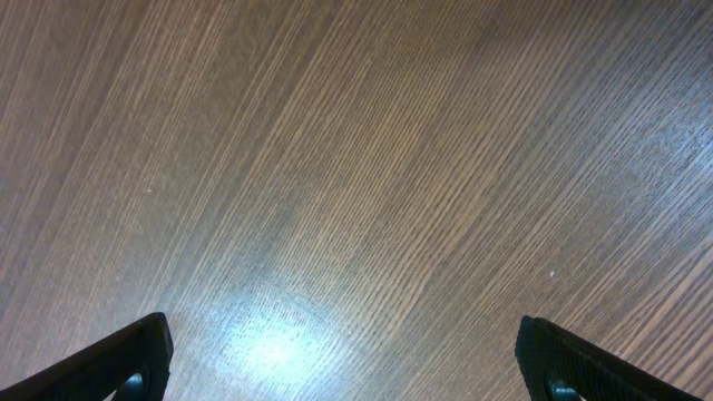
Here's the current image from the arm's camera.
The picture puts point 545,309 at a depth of 22.4 centimetres.
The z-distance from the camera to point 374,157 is 23.1 centimetres.
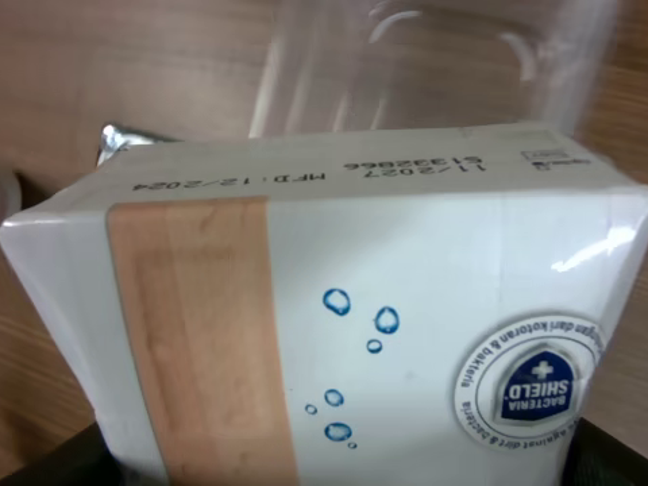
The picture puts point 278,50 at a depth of 30.2 centimetres.
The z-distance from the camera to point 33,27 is 36.1 centimetres.
